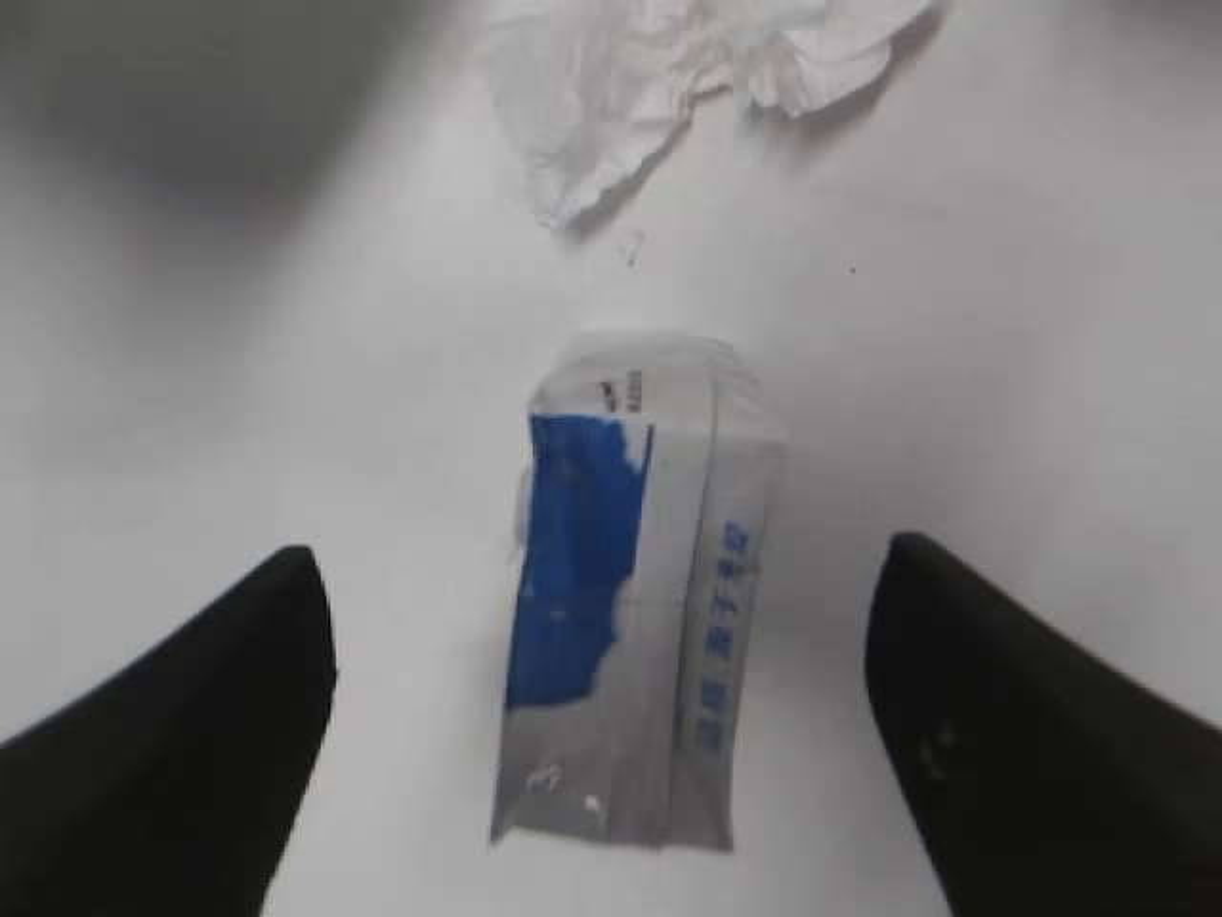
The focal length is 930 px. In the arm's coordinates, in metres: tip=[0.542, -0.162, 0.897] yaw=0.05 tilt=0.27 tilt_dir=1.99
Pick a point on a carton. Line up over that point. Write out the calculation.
Carton: pixel (631, 604)
Where the gripper would land: (613, 586)
Offset right in the image: about 0.003 m
Offset up in the image: about -0.003 m
Image right, in the arm's axes = (cos(yaw), sin(yaw)) = (cos(0.05), sin(0.05)) = (0.999, 0.050)
Image up, in the arm's axes = (-sin(yaw), cos(yaw)) = (-0.050, 0.999)
Move = offset right * image right + offset up * image up = 0.003 * (0.999, 0.050) + (-0.003) * (-0.050, 0.999) = (0.003, -0.003) m
Target = tip + move = (0.542, -0.162) + (0.003, -0.003) = (0.545, -0.165) m
Distance to move = sqrt(0.003^2 + (-0.003)^2) = 0.004 m
Lined up already (within 0.02 m)? 0.004 < 0.02, so yes
